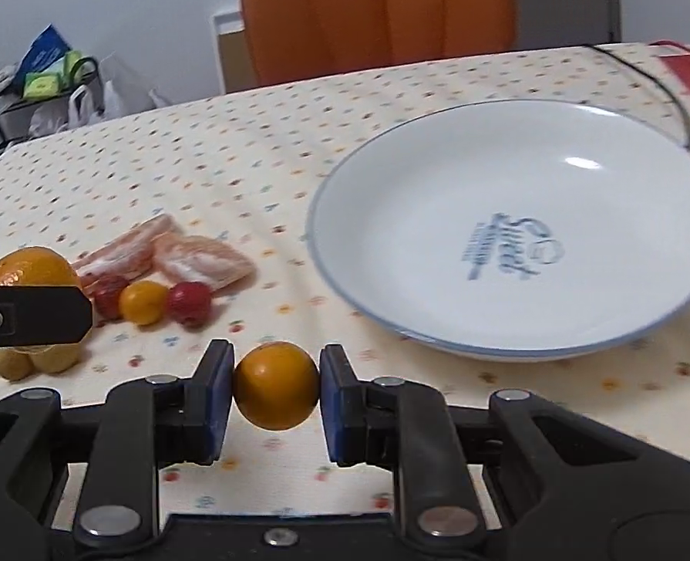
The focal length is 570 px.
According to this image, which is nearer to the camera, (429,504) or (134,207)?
(429,504)

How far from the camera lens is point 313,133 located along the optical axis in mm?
450

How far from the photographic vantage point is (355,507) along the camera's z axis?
20.2 cm

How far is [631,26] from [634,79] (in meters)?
1.51

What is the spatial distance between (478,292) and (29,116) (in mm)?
2162

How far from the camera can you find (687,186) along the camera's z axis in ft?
0.83

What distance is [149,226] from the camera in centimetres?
34.8

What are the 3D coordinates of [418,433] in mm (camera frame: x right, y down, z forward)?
(11, 23, 85)

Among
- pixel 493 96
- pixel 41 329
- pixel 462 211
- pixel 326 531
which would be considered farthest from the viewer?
pixel 493 96

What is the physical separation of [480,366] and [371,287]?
66 millimetres

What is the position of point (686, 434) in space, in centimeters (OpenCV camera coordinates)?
(13.4, 6.3, 19.0)

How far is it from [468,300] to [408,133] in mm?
123

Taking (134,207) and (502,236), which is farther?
(134,207)

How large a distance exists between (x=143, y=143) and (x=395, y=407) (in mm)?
479

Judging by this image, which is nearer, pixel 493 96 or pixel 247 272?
pixel 247 272

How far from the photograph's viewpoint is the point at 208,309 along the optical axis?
0.962 ft

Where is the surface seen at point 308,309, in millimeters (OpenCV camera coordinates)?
(-18, 14, 290)

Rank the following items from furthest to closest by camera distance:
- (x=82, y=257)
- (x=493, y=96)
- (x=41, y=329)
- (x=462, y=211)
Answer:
(x=493, y=96) > (x=82, y=257) > (x=462, y=211) > (x=41, y=329)

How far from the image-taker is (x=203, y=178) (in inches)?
16.48

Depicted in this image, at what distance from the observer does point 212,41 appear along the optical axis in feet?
6.10

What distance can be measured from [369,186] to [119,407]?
9.96 inches

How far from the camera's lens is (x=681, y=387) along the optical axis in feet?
0.68

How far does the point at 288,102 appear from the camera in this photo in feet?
1.68
